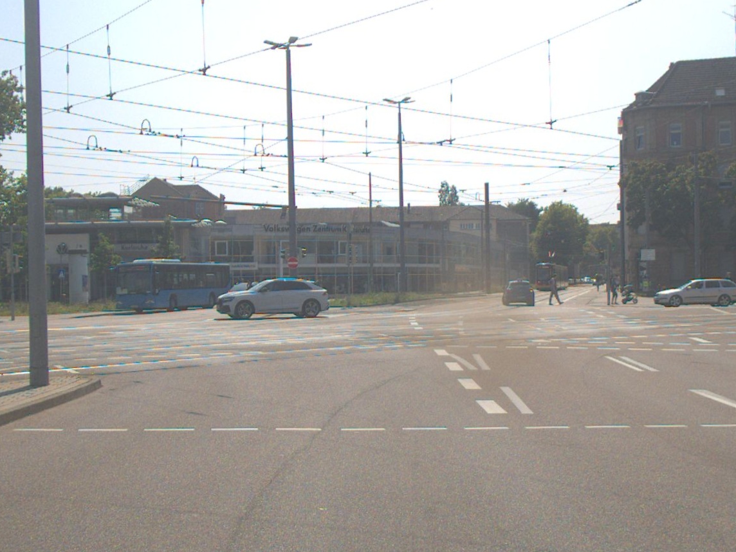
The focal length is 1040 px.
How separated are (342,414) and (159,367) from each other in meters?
6.96

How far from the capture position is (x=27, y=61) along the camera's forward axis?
1427cm

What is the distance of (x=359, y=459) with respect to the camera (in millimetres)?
9272

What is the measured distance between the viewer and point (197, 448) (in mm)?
9884

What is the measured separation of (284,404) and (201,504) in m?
6.29

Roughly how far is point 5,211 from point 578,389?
69759 mm

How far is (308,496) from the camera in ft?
24.8

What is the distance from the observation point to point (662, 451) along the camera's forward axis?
9812 mm

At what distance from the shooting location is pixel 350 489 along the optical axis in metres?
7.87

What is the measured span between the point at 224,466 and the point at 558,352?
14.4m

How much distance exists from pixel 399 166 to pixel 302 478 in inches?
2750

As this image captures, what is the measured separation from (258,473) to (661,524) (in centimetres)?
328

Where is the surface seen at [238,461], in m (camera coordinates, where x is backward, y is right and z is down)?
(-9.13, -1.14, 1.56)

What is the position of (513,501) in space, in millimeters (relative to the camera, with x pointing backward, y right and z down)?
(-7318, 1027, 1514)

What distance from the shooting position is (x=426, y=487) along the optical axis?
26.4 feet

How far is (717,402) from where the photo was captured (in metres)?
14.0

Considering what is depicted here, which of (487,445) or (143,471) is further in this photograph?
(487,445)

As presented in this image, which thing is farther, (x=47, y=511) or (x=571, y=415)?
(x=571, y=415)

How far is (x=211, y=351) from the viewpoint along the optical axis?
2297cm

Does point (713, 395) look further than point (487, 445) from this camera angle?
Yes

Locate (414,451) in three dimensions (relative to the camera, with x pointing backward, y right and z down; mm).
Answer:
(-9778, 431, 1582)

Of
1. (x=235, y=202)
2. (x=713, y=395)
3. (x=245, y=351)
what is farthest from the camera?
(x=235, y=202)

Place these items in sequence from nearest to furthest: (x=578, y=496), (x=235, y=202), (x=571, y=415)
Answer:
(x=578, y=496) → (x=571, y=415) → (x=235, y=202)
